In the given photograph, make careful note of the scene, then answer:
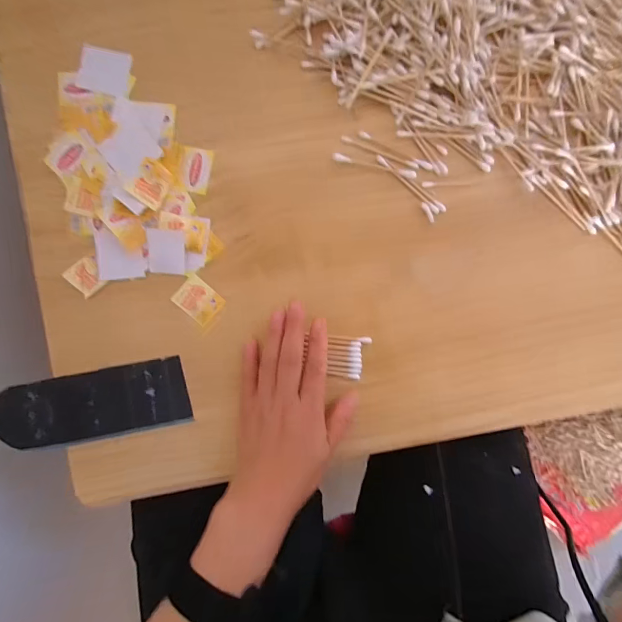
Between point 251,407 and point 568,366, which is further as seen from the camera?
point 568,366

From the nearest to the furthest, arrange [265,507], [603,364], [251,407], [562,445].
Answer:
1. [265,507]
2. [251,407]
3. [603,364]
4. [562,445]

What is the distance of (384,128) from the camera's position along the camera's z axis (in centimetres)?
31.6

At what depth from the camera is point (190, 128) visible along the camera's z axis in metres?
0.32

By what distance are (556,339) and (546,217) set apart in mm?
110

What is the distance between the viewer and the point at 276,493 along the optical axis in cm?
26.4

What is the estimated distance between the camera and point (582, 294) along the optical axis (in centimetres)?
32.5

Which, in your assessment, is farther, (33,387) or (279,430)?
(33,387)

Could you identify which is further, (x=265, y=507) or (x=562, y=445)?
(x=562, y=445)

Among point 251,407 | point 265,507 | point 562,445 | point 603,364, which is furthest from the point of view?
point 562,445

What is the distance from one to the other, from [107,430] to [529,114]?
0.47 m

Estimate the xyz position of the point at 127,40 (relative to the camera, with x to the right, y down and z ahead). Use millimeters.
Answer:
(-168, -247, 329)

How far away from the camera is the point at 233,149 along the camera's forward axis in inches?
12.52

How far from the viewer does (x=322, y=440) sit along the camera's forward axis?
28.4 cm

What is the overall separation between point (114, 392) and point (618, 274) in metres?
0.46

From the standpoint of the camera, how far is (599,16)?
0.31 metres

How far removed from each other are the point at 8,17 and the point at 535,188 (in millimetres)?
486

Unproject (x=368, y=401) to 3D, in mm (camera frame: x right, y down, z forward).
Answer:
(49, 78, 310)

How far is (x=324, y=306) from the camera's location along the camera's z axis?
0.32 meters

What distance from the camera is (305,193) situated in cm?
31.3

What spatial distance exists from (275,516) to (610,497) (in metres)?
0.97

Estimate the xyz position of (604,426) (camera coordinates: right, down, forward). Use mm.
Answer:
(624, 246, 765)

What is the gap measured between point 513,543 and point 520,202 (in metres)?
0.29
